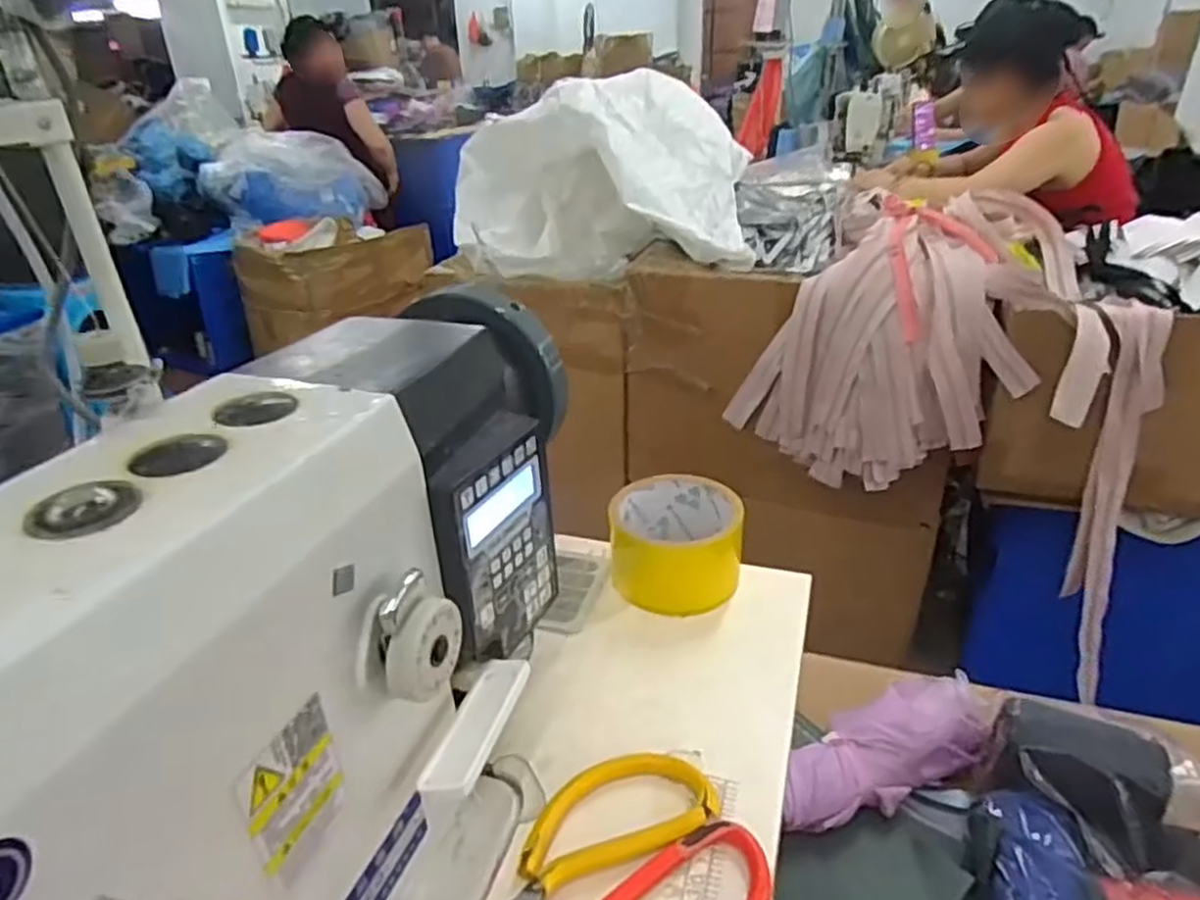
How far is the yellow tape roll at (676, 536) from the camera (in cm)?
52.4
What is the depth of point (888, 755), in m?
0.592
